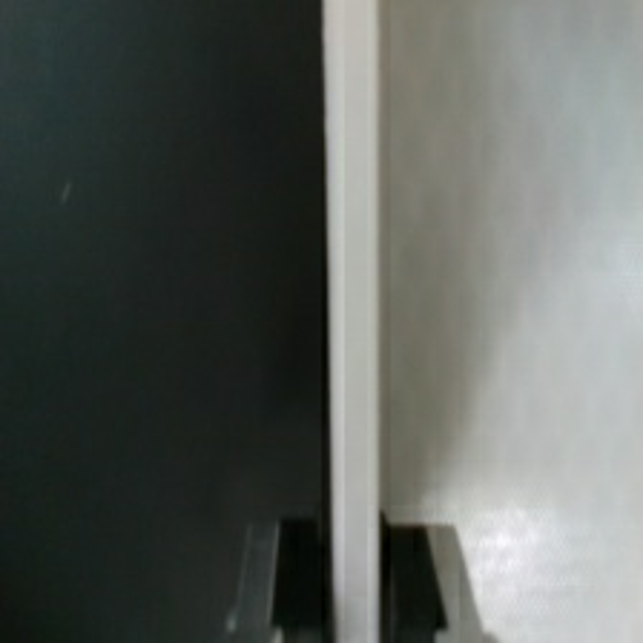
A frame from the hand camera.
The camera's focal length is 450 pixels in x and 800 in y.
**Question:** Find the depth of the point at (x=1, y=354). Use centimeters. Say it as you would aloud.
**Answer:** twelve centimetres

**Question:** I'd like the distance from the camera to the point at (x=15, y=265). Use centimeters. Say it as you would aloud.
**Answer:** twelve centimetres

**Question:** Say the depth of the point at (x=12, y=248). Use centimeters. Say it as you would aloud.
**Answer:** twelve centimetres

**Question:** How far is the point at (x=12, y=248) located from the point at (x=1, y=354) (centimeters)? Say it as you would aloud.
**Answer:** two centimetres

